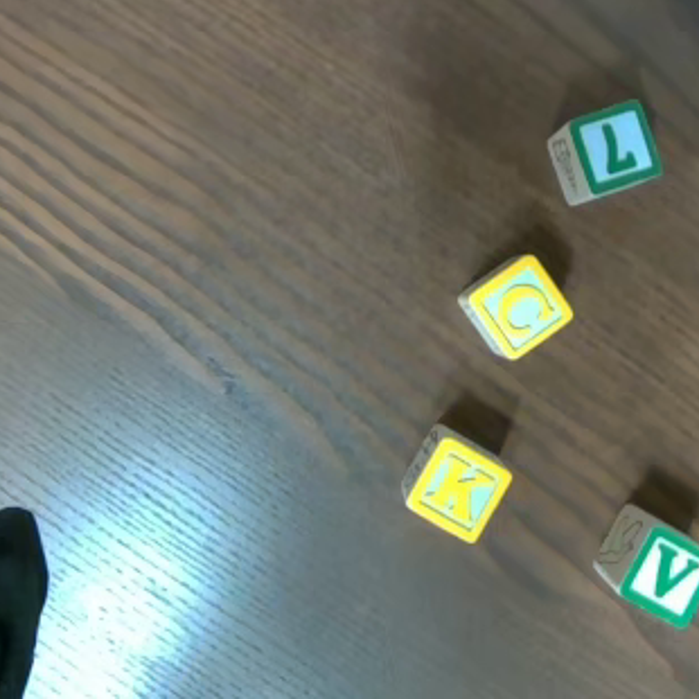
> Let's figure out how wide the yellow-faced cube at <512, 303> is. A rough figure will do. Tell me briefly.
Best guess: 32 mm.
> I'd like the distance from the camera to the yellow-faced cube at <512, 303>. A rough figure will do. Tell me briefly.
Roughly 270 mm.
